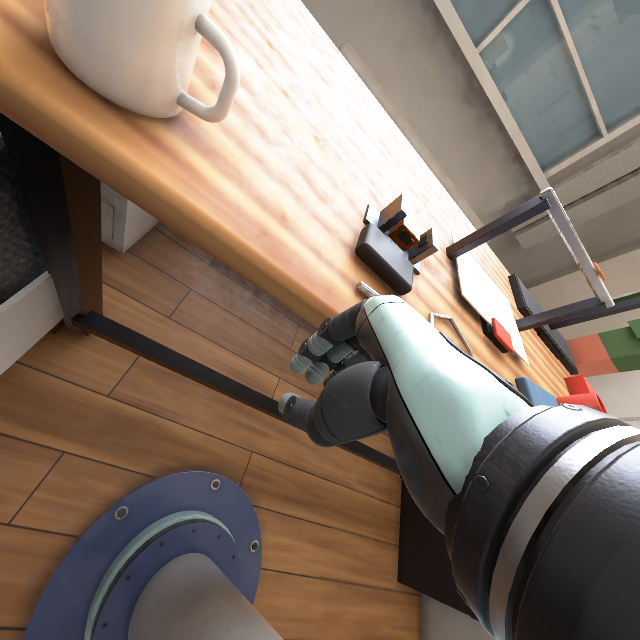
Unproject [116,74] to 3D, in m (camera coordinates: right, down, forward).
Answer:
(-0.142, -0.171, 0.175)

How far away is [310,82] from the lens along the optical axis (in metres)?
0.435

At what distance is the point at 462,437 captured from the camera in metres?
0.065

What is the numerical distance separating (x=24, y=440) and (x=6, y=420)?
59 millimetres

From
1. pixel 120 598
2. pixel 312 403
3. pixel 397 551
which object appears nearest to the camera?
pixel 312 403

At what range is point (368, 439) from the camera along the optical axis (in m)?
1.206

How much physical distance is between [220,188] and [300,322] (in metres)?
0.982

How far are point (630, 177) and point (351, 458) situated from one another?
2.661 metres

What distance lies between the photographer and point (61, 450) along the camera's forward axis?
1.972ft

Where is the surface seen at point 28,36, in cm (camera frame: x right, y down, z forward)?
(-19.9, -19.3, 17.1)

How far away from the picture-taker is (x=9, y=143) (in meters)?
0.264

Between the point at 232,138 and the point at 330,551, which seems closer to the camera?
the point at 232,138

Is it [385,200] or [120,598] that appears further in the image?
[120,598]

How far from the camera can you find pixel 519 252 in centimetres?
253.0

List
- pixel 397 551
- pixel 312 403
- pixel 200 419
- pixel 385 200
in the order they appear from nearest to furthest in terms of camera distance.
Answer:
pixel 312 403
pixel 385 200
pixel 200 419
pixel 397 551

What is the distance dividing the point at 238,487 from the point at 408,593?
36.53 inches

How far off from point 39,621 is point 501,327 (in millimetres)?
1084

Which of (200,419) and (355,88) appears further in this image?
(200,419)

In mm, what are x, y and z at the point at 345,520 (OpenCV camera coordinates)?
(100, 790, 986)

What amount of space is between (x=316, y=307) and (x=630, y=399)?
1983 millimetres

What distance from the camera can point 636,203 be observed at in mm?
1996

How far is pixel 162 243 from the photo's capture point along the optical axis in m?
0.926

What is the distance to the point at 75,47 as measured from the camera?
165mm
